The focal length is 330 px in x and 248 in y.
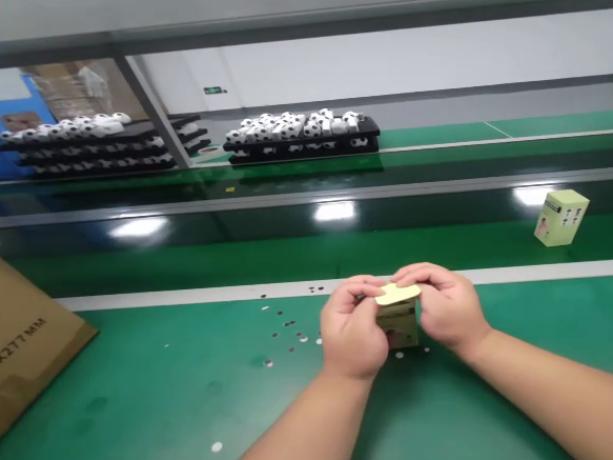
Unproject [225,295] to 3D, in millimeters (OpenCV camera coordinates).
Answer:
(-127, 143, 581)

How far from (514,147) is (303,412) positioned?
50.43 inches

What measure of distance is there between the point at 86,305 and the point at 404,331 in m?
0.55

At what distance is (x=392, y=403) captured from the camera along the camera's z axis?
13.58 inches

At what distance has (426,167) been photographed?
3.881 feet

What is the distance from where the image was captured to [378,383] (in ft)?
1.23

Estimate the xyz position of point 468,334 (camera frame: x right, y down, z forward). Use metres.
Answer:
(0.158, 0.135, 0.296)

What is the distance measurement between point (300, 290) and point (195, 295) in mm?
184

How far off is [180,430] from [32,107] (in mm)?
1662

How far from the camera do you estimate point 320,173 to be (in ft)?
4.17

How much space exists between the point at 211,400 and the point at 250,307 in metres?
0.17

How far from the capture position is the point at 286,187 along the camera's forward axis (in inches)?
52.85

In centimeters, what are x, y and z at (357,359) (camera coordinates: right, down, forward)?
(4.8, 15.8, 30.0)

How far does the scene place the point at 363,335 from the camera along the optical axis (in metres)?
0.31

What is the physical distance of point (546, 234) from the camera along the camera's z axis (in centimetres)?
51.0

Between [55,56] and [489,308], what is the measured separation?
1.25 meters

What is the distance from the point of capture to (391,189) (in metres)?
0.98

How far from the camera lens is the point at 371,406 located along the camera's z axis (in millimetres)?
353
